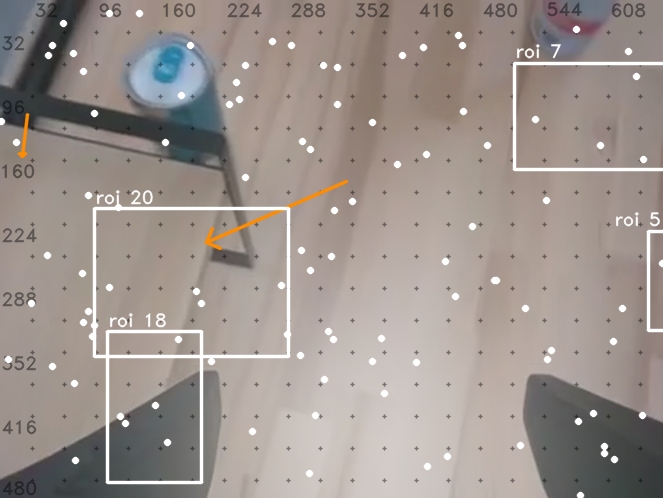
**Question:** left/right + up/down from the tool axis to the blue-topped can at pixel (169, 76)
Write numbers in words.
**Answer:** left: eleven centimetres / up: seven centimetres

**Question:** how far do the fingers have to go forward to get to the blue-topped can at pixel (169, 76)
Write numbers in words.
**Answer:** twenty-four centimetres

